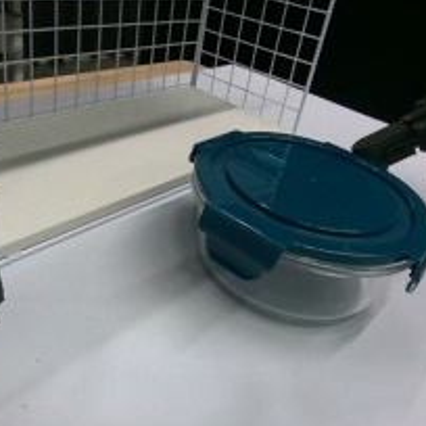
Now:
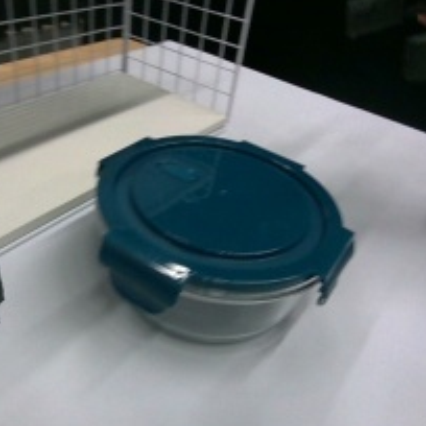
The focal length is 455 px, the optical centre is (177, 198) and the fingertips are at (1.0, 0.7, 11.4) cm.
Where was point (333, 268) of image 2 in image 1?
[425, 254]
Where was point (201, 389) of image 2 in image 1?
[283, 363]
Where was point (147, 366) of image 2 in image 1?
[231, 336]
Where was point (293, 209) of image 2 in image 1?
[380, 200]
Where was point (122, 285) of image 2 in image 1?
[219, 250]
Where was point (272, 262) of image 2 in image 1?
[365, 241]
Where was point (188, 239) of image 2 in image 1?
[285, 213]
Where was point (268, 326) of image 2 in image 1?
[352, 312]
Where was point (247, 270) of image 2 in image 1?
[343, 244]
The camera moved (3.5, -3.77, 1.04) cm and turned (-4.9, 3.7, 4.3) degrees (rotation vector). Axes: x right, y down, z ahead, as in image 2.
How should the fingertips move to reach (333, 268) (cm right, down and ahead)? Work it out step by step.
In image 1: (425, 254)
Lens distortion: small
Without the rotation = (425, 254) rotated by (4.9, -3.7, -4.3) degrees = (389, 197)
Parallax in y = 197 - 268 = -71 px
Pixels from centre = 197 - 198 = -1 px
Depth = (focal length * move down - pixels from centre * move ahead) / parallax = (455 * (-3.77) - (-1) * 1.04) / (-71) = (-1715.35 - (-1.04)) / (-71) = -1714.31 / (-71) = 24.1 cm
Right of the camera = (x - centre x) * depth / focal length = (333 - 177) * 24.1 / 455 = 8.3 cm
Down from the camera = (y - centre y) * depth / focal length = (268 - 198) * 24.1 / 455 = 3.7 cm
Offset = (right, down, depth) - fingertips = (8.3, 3.7, 24.1) - (1.0, 0.7, 11.4) = (7.3, 3.0, 12.7) cm
Between the fingers? no
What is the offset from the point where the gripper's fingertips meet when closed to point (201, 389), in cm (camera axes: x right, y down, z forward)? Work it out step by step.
In image 1: (283, 363)
Lens distortion: small
Without the rotation = (283, 363) rotated by (4.9, -3.7, -4.3) degrees = (260, 311)
Parallax in y = 311 - 389 = -78 px
Pixels from centre = 311 - 198 = 113 px
Depth = (focal length * move down - pixels from centre * move ahead) / parallax = (455 * (-3.77) - 113 * 1.04) / (-78) = (-1715.35 - 117.52) / (-78) = -1832.87 / (-78) = 23.5 cm
Right of the camera = (x - centre x) * depth / focal length = (201 - 177) * 23.5 / 455 = 1.2 cm
Down from the camera = (y - centre y) * depth / focal length = (389 - 198) * 23.5 / 455 = 9.9 cm
Offset = (right, down, depth) - fingertips = (1.2, 9.9, 23.5) - (1.0, 0.7, 11.4) = (0.2, 9.2, 12.1) cm
Between the fingers? no
